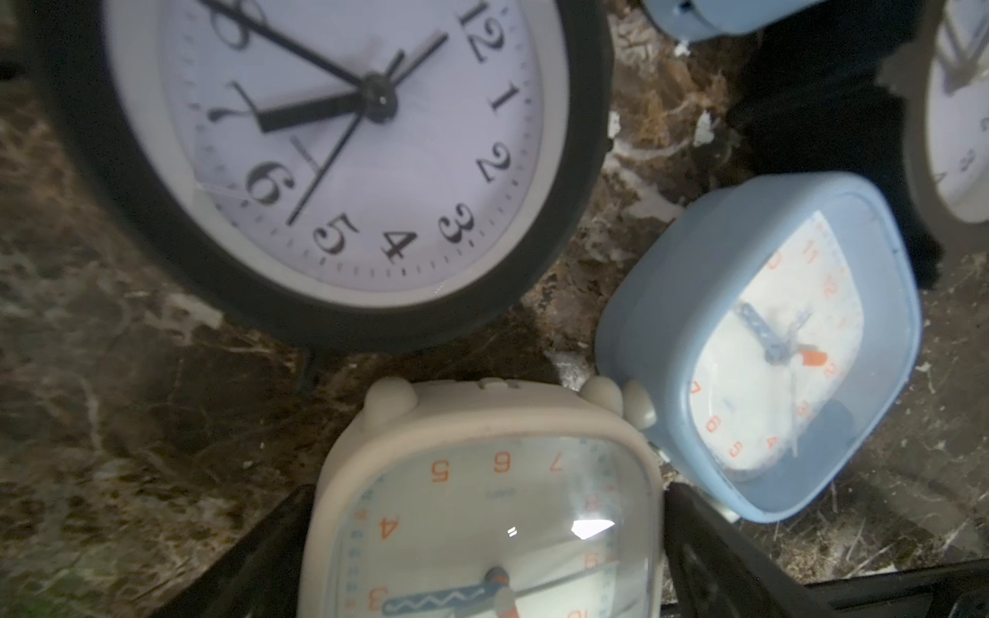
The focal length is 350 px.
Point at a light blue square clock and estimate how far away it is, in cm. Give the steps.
Location: (757, 344)
Edges: (664, 233), (881, 416)
Span in the image = sqrt((881 - 664)^2 + (416 - 233)^2) = 284 px
True span: about 9.7 cm
Depth = focal length * true span / span in the image = 350 * 9.7 / 284 = 12.0 cm
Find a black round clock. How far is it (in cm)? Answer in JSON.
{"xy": [348, 157], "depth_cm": 6.3}
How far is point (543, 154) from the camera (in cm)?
7.0
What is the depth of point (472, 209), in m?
0.07
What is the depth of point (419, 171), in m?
0.07
